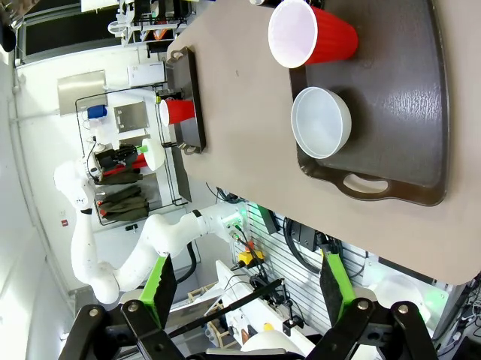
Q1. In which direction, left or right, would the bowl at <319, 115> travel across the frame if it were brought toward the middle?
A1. Left

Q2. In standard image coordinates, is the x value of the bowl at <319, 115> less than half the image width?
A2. No

